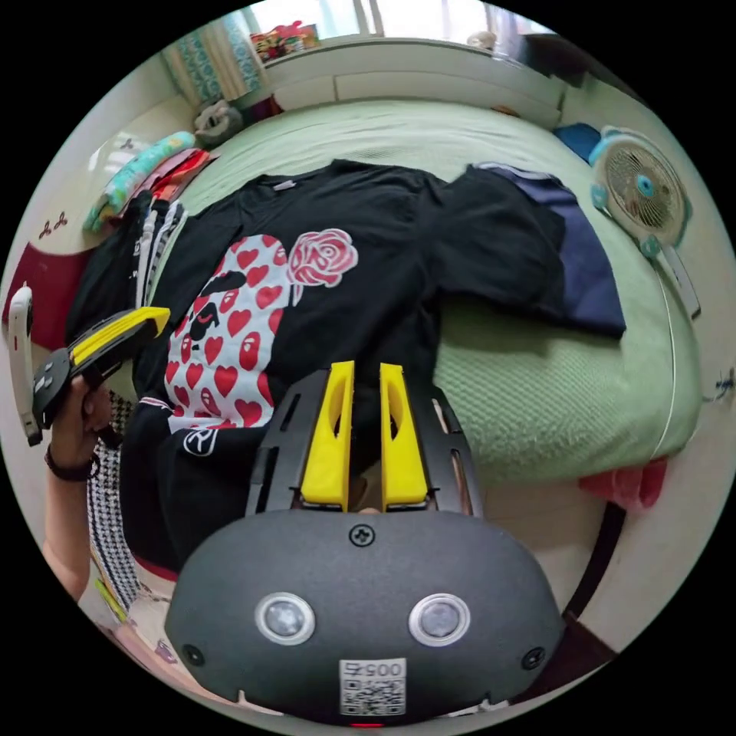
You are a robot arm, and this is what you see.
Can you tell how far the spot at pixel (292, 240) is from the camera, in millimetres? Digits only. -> 278
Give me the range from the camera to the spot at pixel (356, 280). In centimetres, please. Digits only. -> 24.0
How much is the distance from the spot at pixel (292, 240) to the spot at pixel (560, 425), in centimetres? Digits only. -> 43.2
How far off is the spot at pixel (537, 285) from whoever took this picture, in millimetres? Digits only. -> 172
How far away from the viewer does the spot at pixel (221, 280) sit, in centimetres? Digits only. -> 28.1
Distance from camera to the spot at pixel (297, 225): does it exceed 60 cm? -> No
